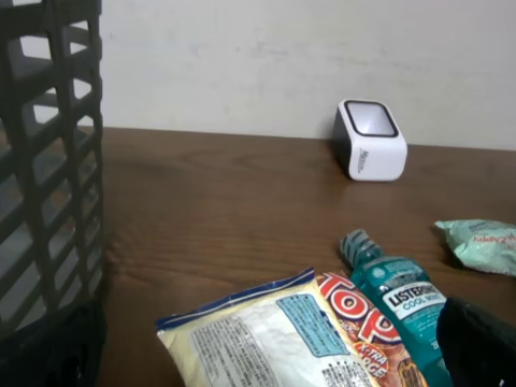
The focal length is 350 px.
Should the end effector go left or right so it's aligned with the bottle at (389, 277)?
Answer: Right.
camera to the bottle at (389, 277) distance pls
Answer: 29.5 centimeters.
